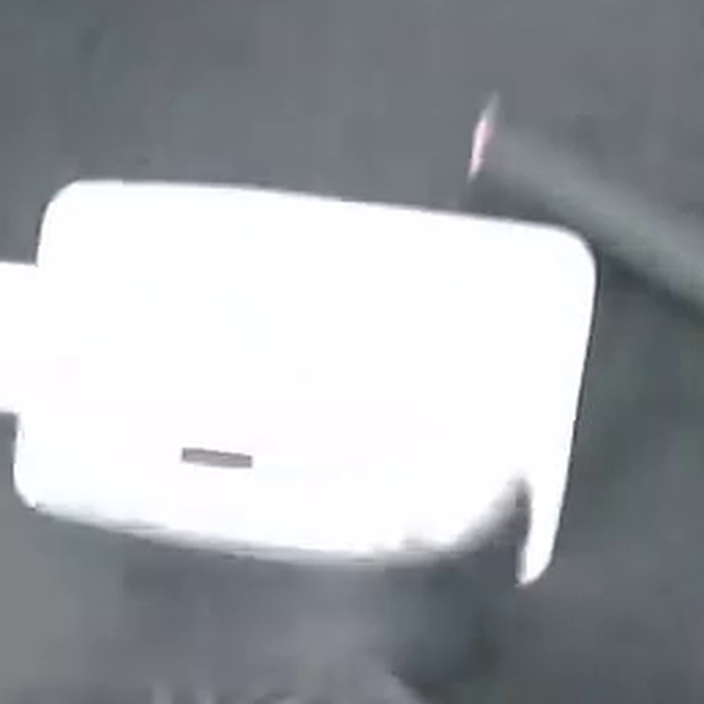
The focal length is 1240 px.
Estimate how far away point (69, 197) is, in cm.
12.2
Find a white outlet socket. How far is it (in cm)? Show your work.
Position in the image: (282, 367)
Edge pixels: (248, 551), (289, 196)
Size in pixels = √((289 - 248)² + (551 - 196)²) = 357 px
Physical size ≈ 3.4 cm
Depth = focal length · physical size / size in pixels = 1240 · 3.4 / 357 = 11.8 cm
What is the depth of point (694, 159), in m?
0.125
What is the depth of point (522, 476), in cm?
11.6
